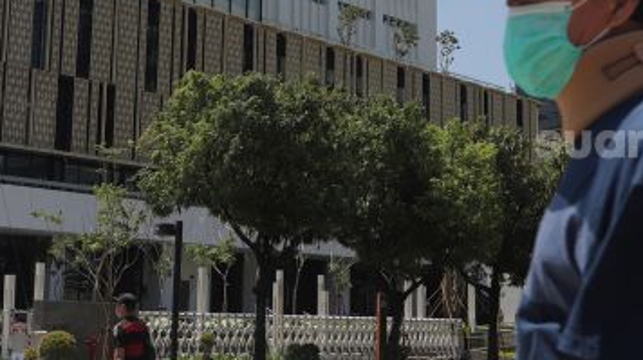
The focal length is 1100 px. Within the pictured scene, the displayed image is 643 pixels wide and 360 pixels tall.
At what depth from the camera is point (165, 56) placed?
4796cm

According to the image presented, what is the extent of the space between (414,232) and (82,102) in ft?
74.1

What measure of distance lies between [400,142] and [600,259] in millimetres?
24282

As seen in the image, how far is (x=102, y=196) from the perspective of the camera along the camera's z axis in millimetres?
31549

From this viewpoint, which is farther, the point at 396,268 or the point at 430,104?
the point at 430,104

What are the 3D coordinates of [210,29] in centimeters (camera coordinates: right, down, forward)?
(-509, -688, 5018)

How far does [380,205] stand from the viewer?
2601 cm

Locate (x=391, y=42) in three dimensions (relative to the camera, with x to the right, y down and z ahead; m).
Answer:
(4.66, -9.24, 74.43)

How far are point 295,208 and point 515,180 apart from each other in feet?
26.2

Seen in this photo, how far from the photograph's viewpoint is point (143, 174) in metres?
26.0

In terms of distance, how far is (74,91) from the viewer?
146 feet

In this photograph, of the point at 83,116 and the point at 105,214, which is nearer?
the point at 105,214

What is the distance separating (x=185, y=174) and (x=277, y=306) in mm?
7779

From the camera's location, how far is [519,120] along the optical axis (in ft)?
221

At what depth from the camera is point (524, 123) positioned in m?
67.5

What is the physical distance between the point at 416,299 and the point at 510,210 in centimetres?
1154

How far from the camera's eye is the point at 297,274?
1855 inches

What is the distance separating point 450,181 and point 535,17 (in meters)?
23.6

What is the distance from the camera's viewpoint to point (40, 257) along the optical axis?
4291cm

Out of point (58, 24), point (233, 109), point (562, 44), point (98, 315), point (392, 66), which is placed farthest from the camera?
point (392, 66)

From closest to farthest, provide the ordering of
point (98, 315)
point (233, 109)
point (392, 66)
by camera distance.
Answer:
point (233, 109) → point (98, 315) → point (392, 66)

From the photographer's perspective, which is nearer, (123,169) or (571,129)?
(571,129)

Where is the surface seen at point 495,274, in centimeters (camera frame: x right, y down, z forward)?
(460, 248, 2972)
